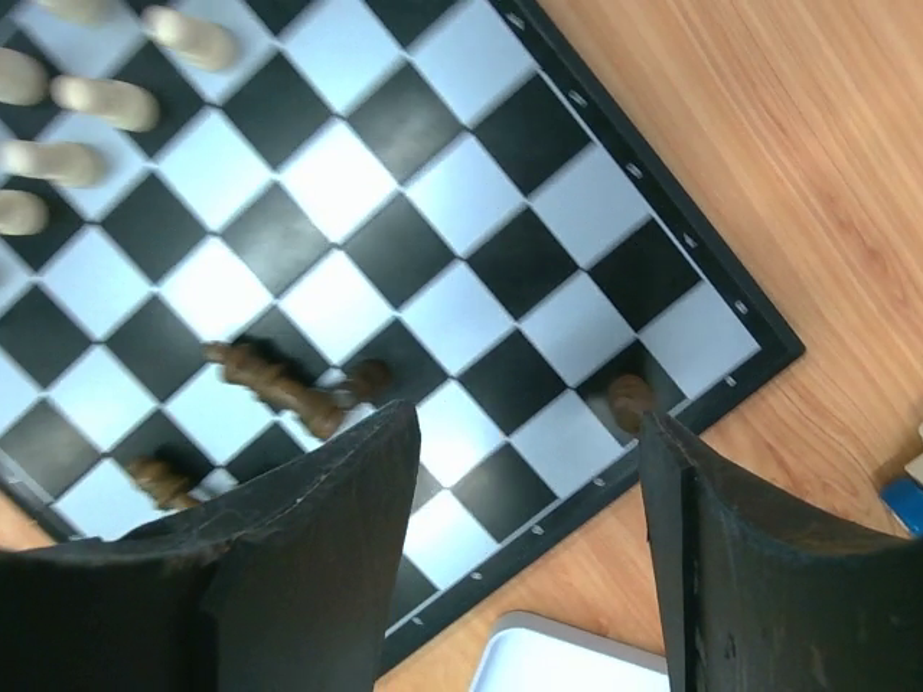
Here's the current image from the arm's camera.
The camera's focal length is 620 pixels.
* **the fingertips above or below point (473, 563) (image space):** above
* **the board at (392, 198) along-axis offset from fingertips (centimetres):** 10.0
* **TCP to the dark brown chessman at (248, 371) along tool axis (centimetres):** 5.1
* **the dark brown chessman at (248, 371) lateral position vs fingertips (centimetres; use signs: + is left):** 10.2
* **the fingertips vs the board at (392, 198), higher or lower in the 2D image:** lower
